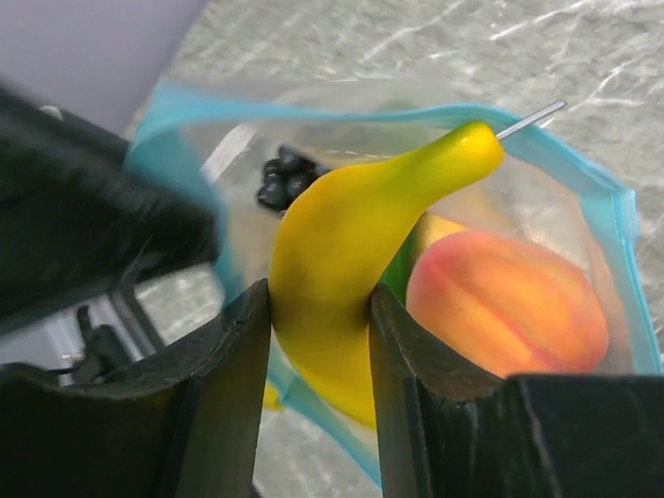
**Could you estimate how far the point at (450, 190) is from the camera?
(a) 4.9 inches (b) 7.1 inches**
(a)

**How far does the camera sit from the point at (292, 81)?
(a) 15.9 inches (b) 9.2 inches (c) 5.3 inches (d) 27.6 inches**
(a)

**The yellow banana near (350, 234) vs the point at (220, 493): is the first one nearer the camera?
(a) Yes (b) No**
(b)

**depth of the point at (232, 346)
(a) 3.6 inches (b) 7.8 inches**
(a)

